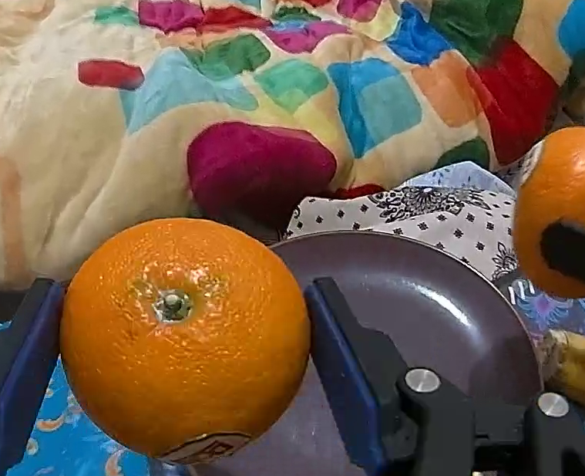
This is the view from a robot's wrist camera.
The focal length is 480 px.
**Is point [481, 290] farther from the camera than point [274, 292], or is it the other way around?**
point [481, 290]

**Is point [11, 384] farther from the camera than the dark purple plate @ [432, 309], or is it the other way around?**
the dark purple plate @ [432, 309]

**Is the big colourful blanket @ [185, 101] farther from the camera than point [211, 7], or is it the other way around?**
point [211, 7]

